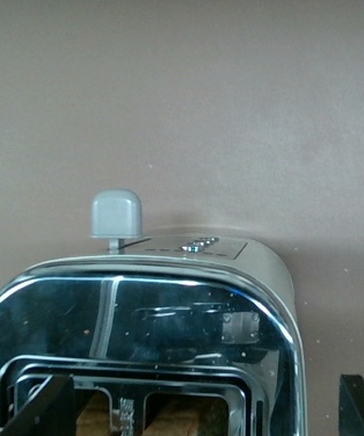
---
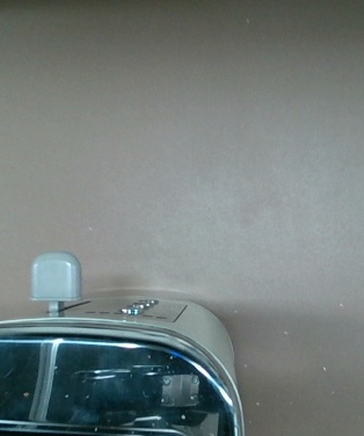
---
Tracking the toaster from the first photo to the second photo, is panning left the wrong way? no
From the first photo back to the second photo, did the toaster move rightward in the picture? no
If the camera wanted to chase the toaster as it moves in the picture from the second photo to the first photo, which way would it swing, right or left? right
